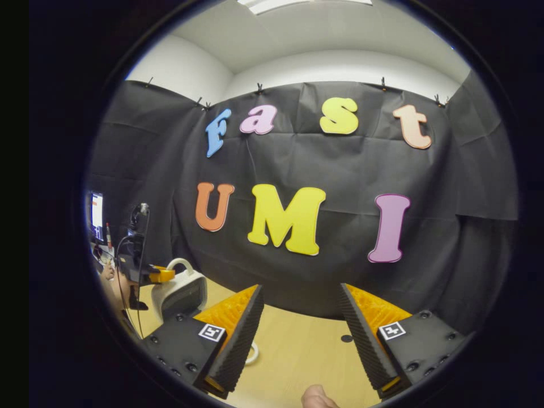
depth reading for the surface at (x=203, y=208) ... 109.9 cm
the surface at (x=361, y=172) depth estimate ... 70.6 cm
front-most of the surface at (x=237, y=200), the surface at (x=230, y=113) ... the surface at (x=237, y=200)
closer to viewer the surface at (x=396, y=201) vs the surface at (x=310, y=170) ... the surface at (x=396, y=201)
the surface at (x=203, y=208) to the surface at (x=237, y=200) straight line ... 27.8 cm
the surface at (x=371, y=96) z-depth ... 71.1 cm
